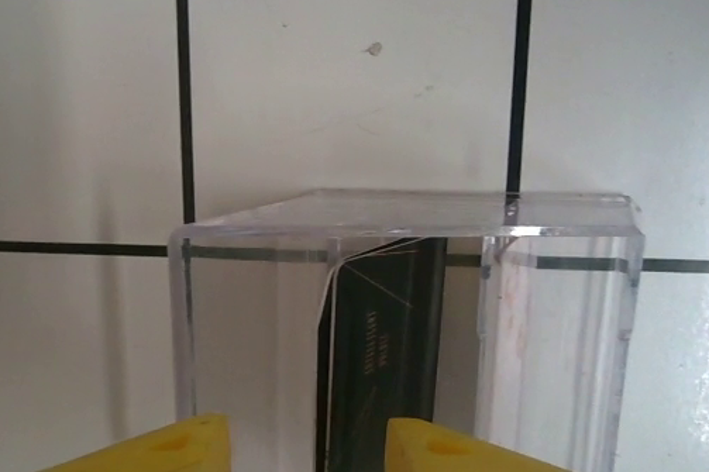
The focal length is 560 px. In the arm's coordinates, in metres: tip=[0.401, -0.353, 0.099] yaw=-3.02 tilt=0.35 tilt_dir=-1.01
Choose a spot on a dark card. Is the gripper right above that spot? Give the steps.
Dark card: pixel (378, 333)
Where the gripper would land: (322, 393)
Offset right in the picture ~ 0.010 m
Offset up in the picture ~ 0.009 m
Picture right, in the arm's axes = (cos(yaw), sin(yaw)) = (cos(-3.02), sin(-3.02)) = (-0.993, -0.121)
Picture up, in the arm's axes = (-sin(yaw), cos(yaw)) = (0.121, -0.993)
Move = offset right * picture right + offset up * picture up = 0.010 * (-0.993, -0.121) + 0.009 * (0.121, -0.993) = (-0.009, -0.010) m
New position = tip + move = (0.401, -0.353) + (-0.009, -0.010) = (0.392, -0.363) m
Distance to move = sqrt((-0.009)**2 + (-0.010)**2) = 0.013 m
Lined up (within 0.02 m)? 0.013 < 0.02, so yes
